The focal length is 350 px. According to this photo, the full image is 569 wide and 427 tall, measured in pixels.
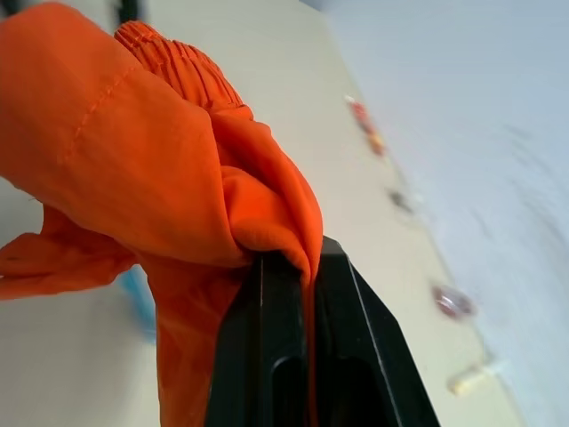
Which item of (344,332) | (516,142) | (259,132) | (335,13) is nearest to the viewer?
(344,332)

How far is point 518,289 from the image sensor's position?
22.87 inches

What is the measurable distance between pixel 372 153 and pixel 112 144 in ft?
2.253

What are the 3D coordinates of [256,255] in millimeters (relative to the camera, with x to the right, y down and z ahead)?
(-5, 9, 75)

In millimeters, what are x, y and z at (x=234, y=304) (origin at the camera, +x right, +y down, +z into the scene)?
(-9, 17, 65)

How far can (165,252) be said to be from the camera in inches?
3.16

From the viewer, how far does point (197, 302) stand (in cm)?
8.9

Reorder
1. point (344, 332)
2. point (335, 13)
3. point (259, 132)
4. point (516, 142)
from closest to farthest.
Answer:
point (344, 332) < point (259, 132) < point (516, 142) < point (335, 13)

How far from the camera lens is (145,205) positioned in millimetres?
75

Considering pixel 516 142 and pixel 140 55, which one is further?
pixel 516 142

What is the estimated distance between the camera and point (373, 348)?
61 millimetres

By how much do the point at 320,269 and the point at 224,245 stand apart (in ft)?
0.069

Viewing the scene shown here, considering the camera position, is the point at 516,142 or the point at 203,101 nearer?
the point at 203,101

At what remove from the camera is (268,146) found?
3.45 inches

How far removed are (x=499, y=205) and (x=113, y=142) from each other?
675 mm

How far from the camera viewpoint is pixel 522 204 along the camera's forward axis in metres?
0.582

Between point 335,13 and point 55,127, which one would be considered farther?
point 335,13

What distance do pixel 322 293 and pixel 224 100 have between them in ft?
0.252

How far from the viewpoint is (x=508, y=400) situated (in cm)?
55.3

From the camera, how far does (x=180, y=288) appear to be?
91mm

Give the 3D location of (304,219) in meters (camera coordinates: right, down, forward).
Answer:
(0.005, 0.001, 0.075)

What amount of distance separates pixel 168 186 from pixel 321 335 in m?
0.044

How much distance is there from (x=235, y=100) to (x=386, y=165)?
65.4 cm
